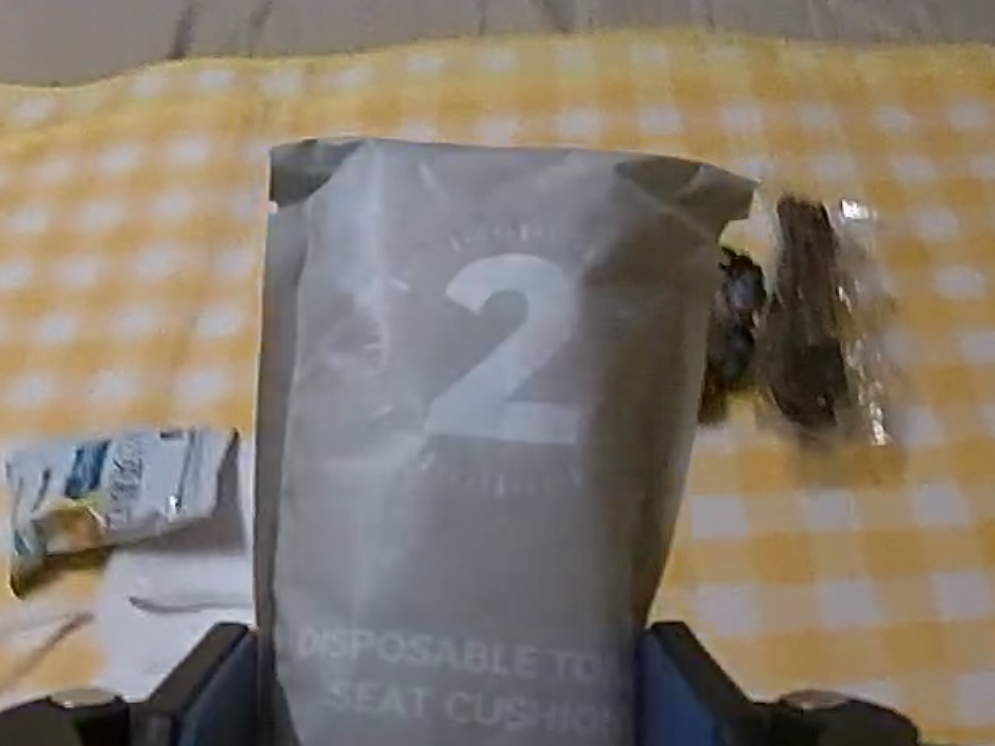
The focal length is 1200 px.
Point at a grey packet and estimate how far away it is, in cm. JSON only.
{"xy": [481, 328], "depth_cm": 13.6}
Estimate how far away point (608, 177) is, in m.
0.140
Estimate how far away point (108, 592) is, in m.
0.393
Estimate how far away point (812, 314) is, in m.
0.426
